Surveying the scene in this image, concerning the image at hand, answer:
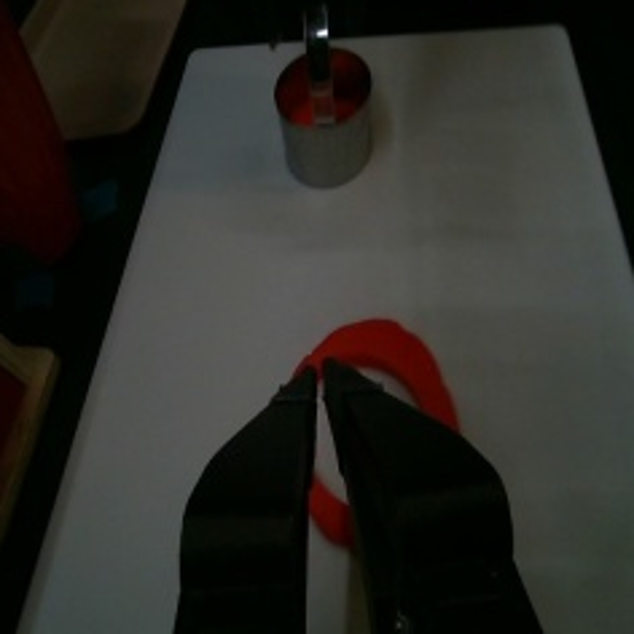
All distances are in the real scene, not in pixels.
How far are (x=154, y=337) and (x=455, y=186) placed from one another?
18.0 centimetres

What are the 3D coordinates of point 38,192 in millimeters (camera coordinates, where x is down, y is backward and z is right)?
(-53, -231, -156)

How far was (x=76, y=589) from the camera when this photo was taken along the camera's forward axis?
176mm

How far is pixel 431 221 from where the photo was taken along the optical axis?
234 millimetres

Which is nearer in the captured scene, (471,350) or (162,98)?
(471,350)

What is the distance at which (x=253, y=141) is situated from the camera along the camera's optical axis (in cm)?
27.7

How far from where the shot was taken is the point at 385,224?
9.29 inches

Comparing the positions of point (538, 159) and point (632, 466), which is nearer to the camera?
point (632, 466)

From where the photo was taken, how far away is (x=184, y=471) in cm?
19.1

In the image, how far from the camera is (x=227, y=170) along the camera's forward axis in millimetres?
268

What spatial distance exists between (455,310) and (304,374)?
10.8 cm

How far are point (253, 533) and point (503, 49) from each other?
306 mm

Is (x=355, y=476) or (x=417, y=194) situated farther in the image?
(x=417, y=194)

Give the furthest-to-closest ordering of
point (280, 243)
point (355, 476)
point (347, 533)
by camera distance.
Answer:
point (280, 243) > point (347, 533) > point (355, 476)

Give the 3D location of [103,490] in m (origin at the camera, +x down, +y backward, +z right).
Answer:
(0.060, -0.192, -0.099)

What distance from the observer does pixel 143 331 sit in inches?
8.86

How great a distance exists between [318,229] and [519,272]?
10.8 centimetres

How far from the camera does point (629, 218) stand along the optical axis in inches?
8.84

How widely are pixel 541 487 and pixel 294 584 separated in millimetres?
141

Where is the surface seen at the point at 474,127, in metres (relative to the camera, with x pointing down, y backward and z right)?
(-0.088, -0.260, 0.098)

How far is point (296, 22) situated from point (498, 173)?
0.188 m

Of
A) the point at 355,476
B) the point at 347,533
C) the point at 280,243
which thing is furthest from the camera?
the point at 280,243

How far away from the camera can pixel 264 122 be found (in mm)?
283
